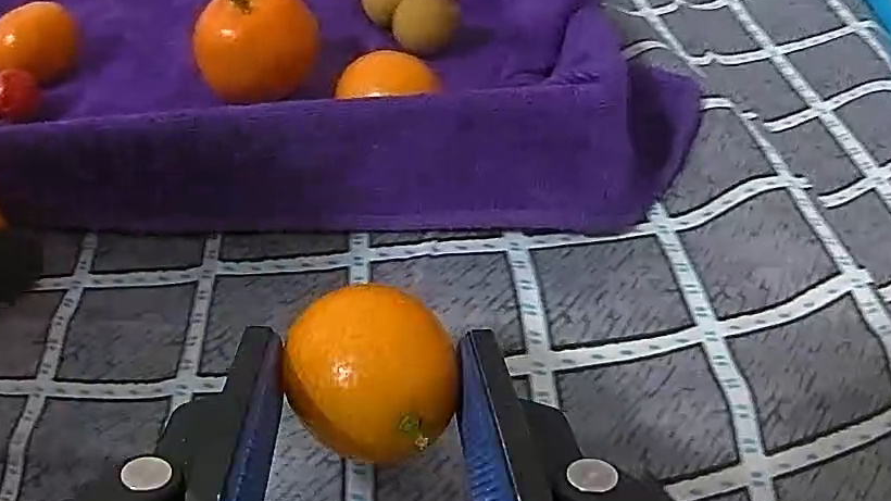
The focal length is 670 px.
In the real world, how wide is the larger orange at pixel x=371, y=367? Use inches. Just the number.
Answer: 1.1
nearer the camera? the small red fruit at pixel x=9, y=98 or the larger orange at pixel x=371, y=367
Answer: larger orange
